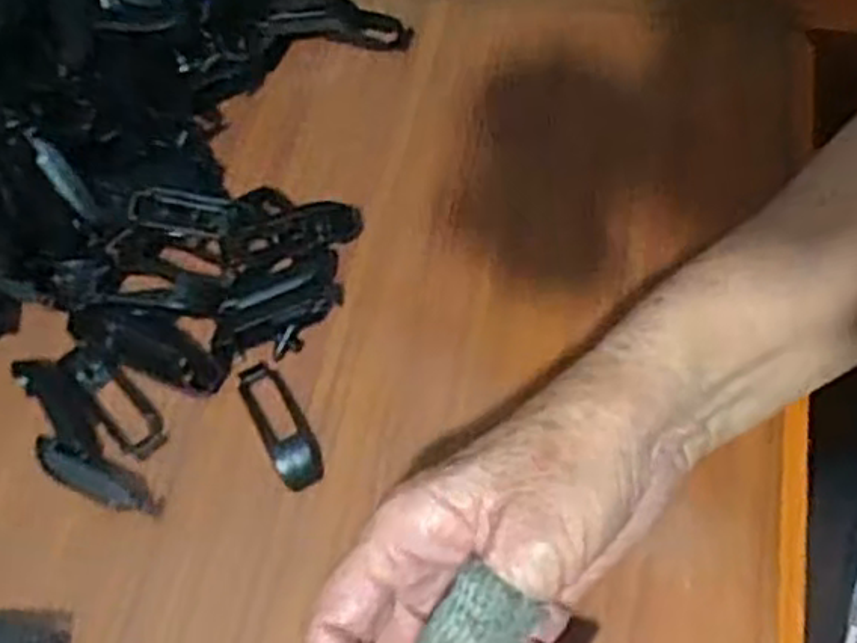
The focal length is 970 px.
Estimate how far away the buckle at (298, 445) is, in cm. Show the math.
Edges: (251, 366), (311, 486)
True size ≈ 5.3 cm
Apparent size = sqrt((311 - 251)^2 + (486 - 366)^2) = 134 px
Distance from the camera = focal length * true size / apparent size = 970 * 5.3 / 134 = 38.4 cm
